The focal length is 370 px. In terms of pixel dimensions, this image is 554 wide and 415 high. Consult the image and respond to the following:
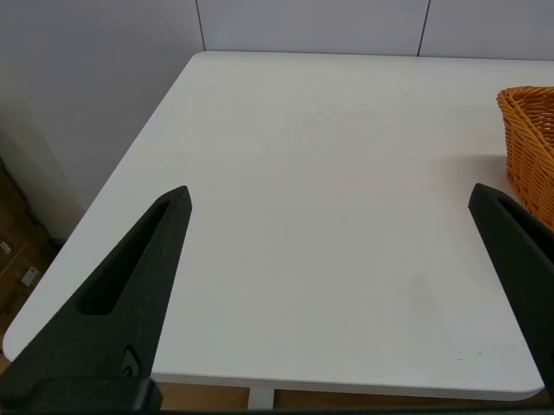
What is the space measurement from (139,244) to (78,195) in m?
1.095

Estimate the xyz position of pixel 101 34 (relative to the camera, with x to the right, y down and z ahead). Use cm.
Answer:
(-32.9, -32.6, 73.2)

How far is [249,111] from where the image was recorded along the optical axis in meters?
0.545

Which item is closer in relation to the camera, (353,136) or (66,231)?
(353,136)

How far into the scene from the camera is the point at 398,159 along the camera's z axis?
1.476ft

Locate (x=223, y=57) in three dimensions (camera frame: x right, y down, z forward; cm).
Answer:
(-9.6, -27.2, 68.9)

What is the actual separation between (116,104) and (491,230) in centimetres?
86.9

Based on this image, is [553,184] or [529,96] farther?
[529,96]

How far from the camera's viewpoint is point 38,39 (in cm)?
75.5

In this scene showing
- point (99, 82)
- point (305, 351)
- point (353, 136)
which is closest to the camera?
point (305, 351)

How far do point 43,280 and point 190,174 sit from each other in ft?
0.585

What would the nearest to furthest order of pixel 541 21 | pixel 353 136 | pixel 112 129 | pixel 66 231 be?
pixel 353 136 → pixel 541 21 → pixel 112 129 → pixel 66 231

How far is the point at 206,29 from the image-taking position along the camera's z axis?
696 mm

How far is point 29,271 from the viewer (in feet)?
3.887

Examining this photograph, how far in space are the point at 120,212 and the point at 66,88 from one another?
1.886 feet

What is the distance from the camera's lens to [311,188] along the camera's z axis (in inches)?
16.40

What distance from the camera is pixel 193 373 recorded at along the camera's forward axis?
0.901 ft

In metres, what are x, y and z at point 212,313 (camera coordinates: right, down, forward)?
(-0.052, 0.087, 0.308)

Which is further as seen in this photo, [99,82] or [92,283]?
[99,82]

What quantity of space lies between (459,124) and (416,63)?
8.36 inches

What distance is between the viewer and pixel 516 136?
0.362 metres

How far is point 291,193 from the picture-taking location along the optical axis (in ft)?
1.344

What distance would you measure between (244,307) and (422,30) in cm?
60.2
